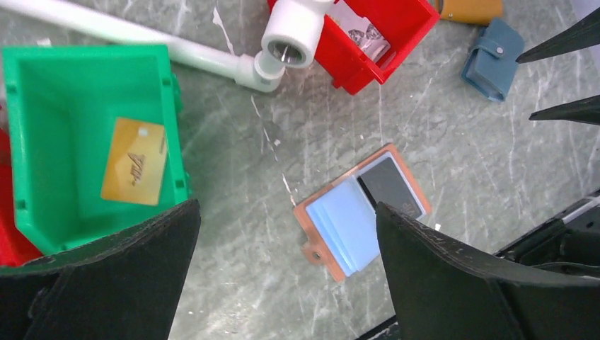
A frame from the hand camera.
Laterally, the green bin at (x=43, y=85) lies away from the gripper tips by 0.217 m left.
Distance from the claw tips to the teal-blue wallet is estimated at 0.441 m.
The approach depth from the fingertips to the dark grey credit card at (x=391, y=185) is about 0.149 m.
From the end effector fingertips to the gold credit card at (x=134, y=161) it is 0.236 m.
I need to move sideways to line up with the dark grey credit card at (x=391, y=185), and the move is 0.120 m right.
